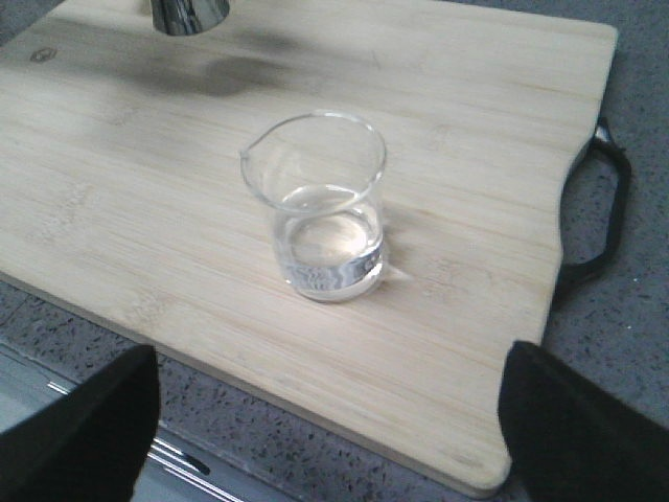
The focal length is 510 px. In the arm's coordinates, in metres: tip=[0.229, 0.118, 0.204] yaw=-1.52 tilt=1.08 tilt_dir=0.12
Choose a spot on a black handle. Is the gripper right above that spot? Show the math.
Black handle: at (602, 208)
Going straight down, the gripper lands at: (372, 484)
Gap right in the image ~ 0.117 m
Gap up in the image ~ 0.116 m
Image right, in the arm's axes = (cos(yaw), sin(yaw)) = (cos(-1.52), sin(-1.52)) = (0.051, -0.999)
Image up, in the arm's axes = (-sin(yaw), cos(yaw)) = (0.999, 0.051)
Move = gap right * image right + gap up * image up = 0.117 * (0.051, -0.999) + 0.116 * (0.999, 0.051) = (0.122, -0.111) m
New position = tip + move = (0.229, 0.118) + (0.122, -0.111) = (0.351, 0.007) m
Length of the move = sqrt(0.122**2 + (-0.111)**2) = 0.165 m
Lined up (within 0.02 m)? 0.165 >= 0.02, so no
